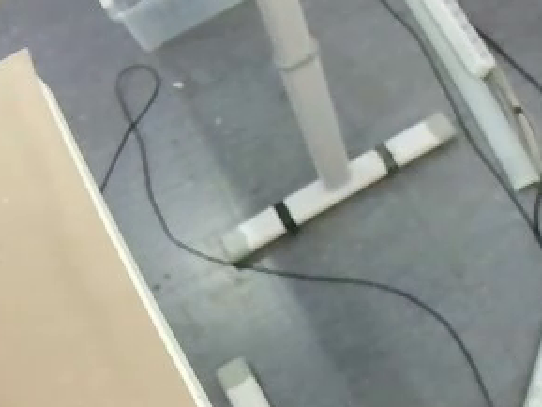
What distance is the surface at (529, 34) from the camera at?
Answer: 1397 mm
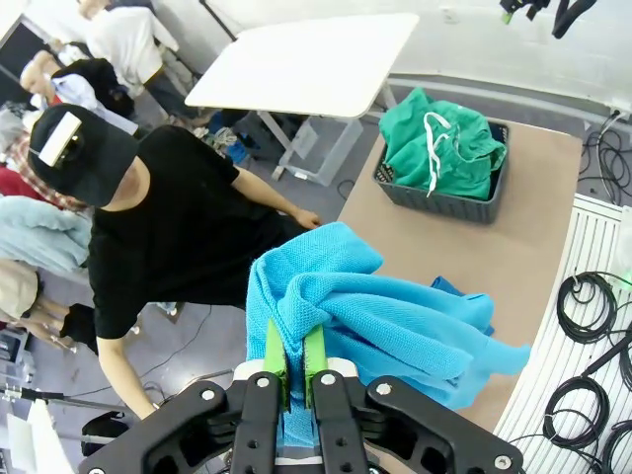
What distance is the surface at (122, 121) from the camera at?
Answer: 1954 mm
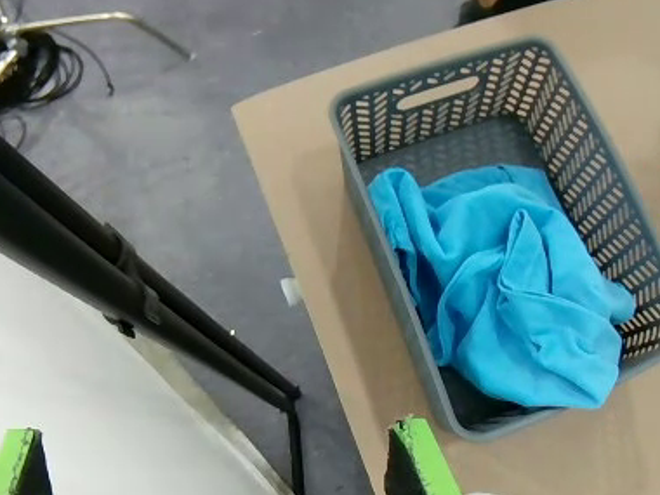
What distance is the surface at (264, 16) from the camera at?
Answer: 1761 mm
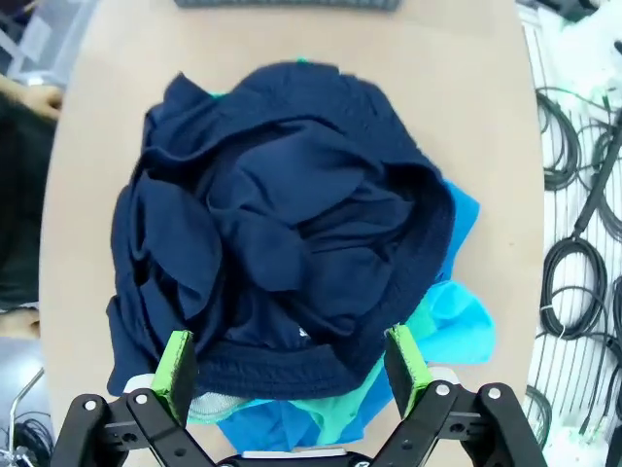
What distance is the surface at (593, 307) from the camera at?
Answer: 485 mm
